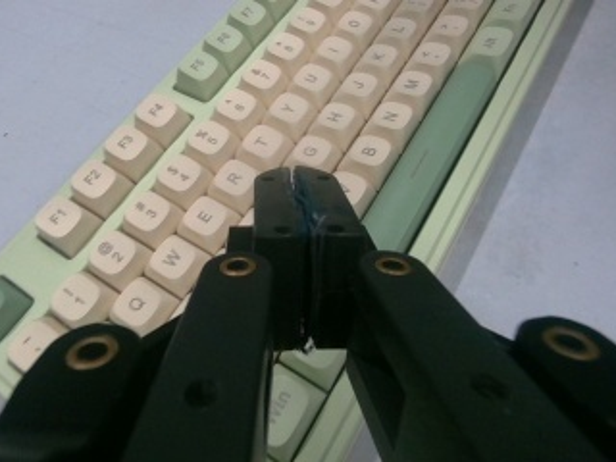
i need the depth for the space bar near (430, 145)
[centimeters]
I'd estimate 15.7 centimeters.
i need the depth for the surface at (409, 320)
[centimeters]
I'd say 6.4 centimeters.
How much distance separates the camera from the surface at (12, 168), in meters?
Maybe 0.210 meters.
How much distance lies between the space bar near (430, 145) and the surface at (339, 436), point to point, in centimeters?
Close to 10.3 centimeters.
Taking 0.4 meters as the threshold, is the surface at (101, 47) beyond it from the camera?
No.
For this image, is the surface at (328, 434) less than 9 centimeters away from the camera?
No.
